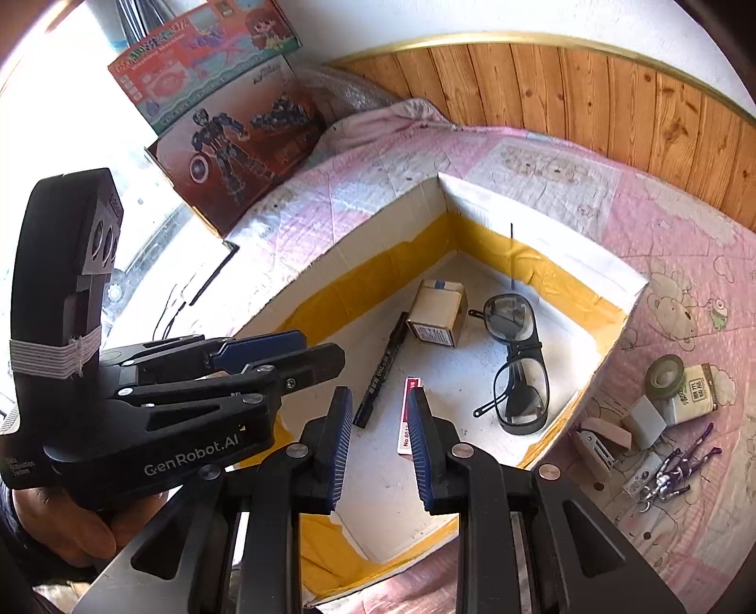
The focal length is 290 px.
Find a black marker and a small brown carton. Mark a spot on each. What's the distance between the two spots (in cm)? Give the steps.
Black marker: pixel (381, 373), depth ≈ 29.3 cm
Small brown carton: pixel (437, 314), depth ≈ 26.8 cm
Gap in the image plane ≈ 8.0 cm
Depth gap = 29.3 - 26.8 = 2.5 cm
Distance = √(gap in the image plane² + depth gap²) = √(8.0² + 2.5²) = 8.4 cm
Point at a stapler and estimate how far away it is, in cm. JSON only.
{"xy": [598, 447], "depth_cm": 17.4}
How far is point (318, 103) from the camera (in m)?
0.639
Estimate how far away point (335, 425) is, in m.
0.093
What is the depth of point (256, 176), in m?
0.645
